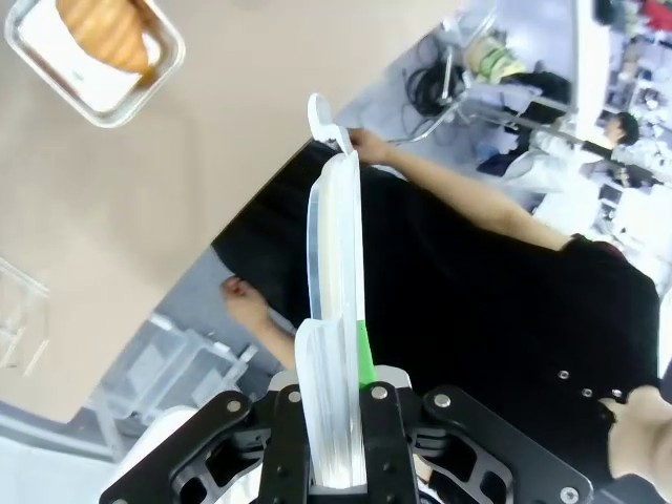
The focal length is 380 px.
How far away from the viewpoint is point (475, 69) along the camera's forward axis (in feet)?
6.497

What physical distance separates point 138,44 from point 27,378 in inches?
18.59

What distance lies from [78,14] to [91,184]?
20.4 cm

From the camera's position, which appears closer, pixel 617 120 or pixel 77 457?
pixel 77 457

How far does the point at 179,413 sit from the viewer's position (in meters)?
0.651

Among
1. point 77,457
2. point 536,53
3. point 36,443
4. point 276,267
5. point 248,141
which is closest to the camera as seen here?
point 248,141

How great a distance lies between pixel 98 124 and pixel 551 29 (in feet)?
12.938

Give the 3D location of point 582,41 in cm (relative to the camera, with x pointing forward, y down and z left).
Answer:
(126.8, -98.9, -111.3)

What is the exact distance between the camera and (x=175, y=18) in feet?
1.179

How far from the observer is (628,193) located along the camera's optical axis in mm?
3085

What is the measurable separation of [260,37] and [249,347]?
1782mm

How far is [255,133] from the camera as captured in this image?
514 millimetres

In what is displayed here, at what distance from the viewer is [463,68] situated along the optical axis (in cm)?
200.6

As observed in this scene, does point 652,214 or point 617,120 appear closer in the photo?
point 617,120

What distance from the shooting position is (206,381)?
1.838m

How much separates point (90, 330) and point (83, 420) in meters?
1.625

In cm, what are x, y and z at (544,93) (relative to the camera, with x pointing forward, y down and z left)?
(252.2, -131.5, -164.8)

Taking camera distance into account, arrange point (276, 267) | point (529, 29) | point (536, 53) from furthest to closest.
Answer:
point (536, 53)
point (529, 29)
point (276, 267)

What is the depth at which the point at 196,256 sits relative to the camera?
1.768ft

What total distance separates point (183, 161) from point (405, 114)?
1.804 metres

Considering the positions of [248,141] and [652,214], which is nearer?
[248,141]

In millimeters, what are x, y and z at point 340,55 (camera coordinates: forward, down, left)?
(542, -321, -7)

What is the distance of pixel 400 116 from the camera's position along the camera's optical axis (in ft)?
6.542
